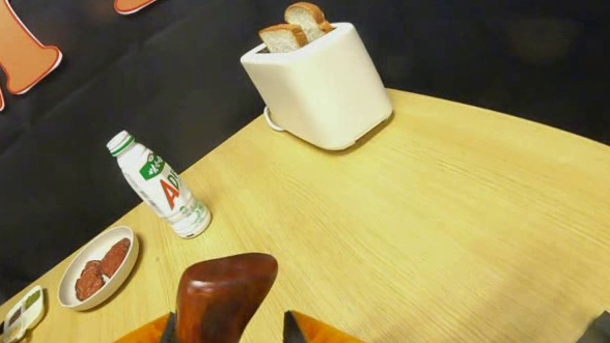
Could you tell me how far apart the toaster at (x=320, y=86) and the bottle at (x=159, y=183) really are (m)?
The distance separating the toaster at (x=320, y=86) and the bottle at (x=159, y=183) is roughly 0.238 m.

How far does the camera sit from the spot at pixel (x=416, y=342) (m)?
From where the picture was taken, the spot at pixel (x=416, y=342) is about 0.193 m away.

I'm checking: the toaster at (x=320, y=86) further than 0.6 m from the camera?
no

